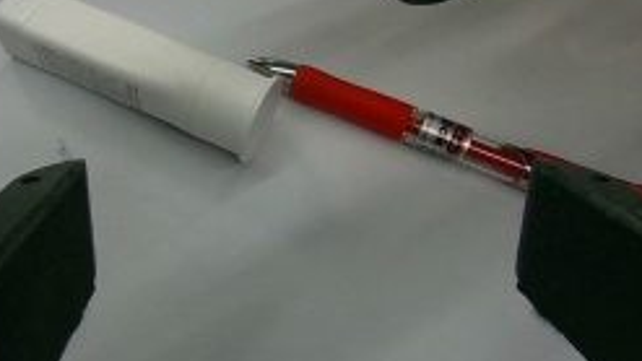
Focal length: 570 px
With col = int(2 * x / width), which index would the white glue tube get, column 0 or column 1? Column 0
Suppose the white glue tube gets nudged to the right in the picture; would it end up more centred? Yes
